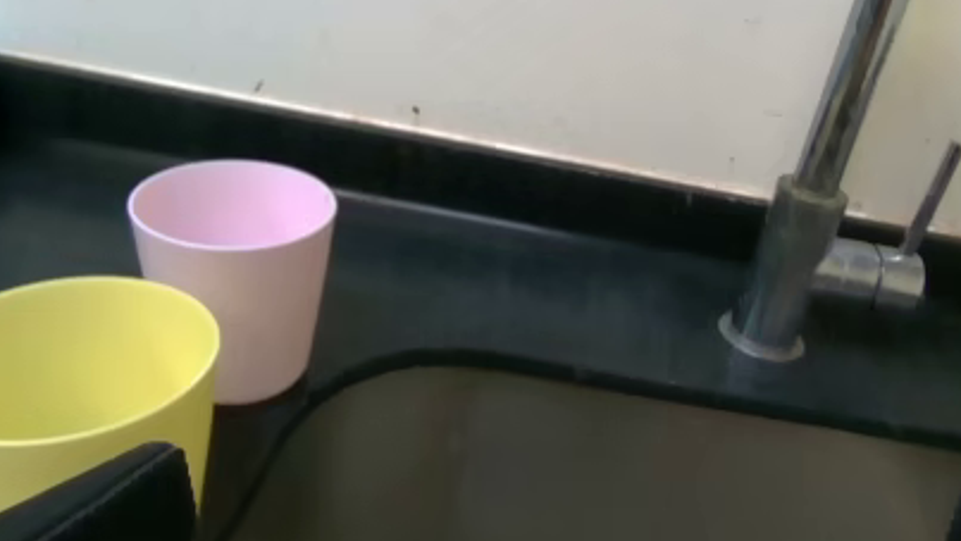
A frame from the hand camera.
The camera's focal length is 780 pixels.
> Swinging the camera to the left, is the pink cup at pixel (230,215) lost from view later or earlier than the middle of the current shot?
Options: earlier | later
later
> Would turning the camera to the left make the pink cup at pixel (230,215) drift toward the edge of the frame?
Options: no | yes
no
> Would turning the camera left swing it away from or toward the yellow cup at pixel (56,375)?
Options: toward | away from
toward
